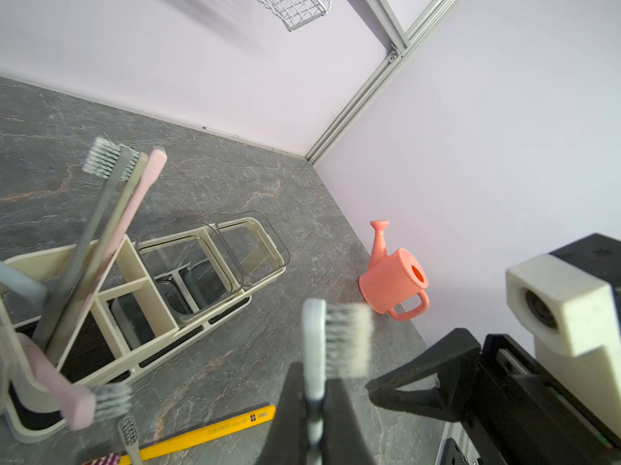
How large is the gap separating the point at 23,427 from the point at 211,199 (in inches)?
12.64

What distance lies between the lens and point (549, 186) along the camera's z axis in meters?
0.577

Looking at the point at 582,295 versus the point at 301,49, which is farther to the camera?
the point at 301,49

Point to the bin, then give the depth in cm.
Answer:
[120, 257], 19.4 cm

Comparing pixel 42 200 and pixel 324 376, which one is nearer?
pixel 324 376

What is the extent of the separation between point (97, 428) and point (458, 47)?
0.906 meters

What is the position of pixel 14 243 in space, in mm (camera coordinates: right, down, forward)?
(-272, 10, 236)

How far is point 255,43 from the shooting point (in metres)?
0.498

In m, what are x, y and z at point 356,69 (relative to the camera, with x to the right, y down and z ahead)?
(0.124, -0.408, 0.698)

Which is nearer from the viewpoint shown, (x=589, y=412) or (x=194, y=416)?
(x=589, y=412)

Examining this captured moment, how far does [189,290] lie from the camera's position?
30.7 cm

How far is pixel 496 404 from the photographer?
154 mm

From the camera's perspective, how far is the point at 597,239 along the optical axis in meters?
0.106

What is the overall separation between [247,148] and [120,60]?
27.0cm

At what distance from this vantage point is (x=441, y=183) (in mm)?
692

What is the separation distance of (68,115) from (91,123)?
0.080 feet

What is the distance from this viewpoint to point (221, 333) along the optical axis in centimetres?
32.2

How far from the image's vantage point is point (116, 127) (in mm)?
390
